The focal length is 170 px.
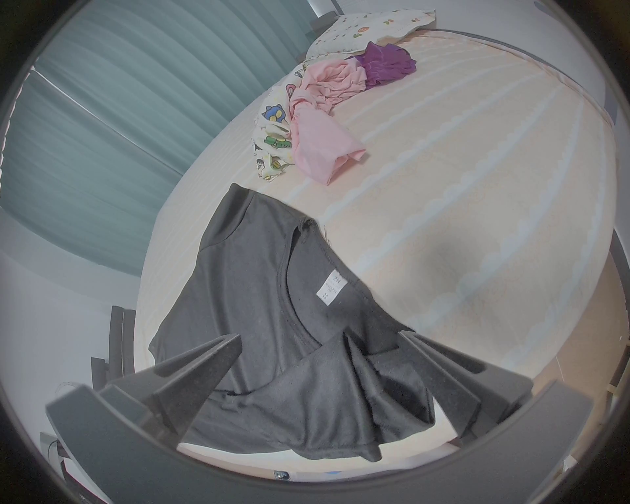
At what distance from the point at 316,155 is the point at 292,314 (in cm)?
19.9

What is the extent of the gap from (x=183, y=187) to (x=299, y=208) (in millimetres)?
941

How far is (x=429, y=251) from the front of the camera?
13.7 cm

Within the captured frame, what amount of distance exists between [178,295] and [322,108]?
0.520 m

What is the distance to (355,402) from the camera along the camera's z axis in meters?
0.111

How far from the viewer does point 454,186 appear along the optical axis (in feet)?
0.459

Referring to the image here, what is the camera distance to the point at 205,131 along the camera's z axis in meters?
1.026

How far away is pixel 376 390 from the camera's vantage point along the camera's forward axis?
103 millimetres

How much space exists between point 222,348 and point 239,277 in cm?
18.4

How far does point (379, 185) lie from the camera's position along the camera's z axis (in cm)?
18.5

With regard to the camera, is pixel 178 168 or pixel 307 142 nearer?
pixel 307 142

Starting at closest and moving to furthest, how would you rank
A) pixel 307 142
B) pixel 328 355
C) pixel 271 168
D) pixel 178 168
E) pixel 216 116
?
pixel 328 355, pixel 307 142, pixel 271 168, pixel 216 116, pixel 178 168

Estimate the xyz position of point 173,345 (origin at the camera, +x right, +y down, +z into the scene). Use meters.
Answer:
(-0.322, 0.211, 0.284)

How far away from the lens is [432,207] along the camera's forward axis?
0.147m

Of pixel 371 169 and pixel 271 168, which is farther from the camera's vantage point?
pixel 271 168

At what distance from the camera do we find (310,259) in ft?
0.631

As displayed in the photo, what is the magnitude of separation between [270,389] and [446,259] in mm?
220

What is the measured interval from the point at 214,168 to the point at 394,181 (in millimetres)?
633

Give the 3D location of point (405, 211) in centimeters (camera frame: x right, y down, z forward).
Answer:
(9.3, -4.2, 16.0)

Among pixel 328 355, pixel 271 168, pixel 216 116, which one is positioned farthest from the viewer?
pixel 216 116

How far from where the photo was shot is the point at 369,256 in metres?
0.164

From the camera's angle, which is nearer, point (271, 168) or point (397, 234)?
point (397, 234)

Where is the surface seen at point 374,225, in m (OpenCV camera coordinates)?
(0.063, -0.029, 0.172)
